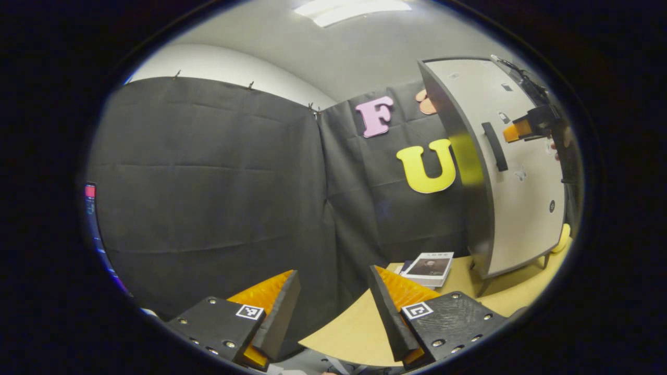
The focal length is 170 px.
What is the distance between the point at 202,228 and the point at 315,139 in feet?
3.588

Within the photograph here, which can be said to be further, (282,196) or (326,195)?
(326,195)

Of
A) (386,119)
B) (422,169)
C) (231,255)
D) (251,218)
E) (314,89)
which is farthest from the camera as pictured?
(314,89)

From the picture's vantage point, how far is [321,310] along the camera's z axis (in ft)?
2.630

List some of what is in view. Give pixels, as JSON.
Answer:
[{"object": "cabinet", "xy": [521, 177]}, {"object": "tan table", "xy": [354, 327]}, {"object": "handle", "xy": [493, 146]}]

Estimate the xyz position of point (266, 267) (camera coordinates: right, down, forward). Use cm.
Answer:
(-32.9, 45.1, 70.6)

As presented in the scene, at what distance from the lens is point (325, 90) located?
99.09 inches

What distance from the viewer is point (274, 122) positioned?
3.351 ft

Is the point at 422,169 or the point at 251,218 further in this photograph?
the point at 422,169

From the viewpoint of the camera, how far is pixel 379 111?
109.2 cm

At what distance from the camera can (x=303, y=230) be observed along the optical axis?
0.945m

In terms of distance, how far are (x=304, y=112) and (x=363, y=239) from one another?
128.1cm

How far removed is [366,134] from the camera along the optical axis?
1137 mm

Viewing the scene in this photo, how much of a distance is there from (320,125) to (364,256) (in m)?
1.253

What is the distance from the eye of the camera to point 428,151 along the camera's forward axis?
2.905ft

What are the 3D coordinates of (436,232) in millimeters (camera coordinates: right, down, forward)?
(627, 297, 817)

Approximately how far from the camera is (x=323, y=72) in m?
2.026

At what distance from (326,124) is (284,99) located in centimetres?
45.5
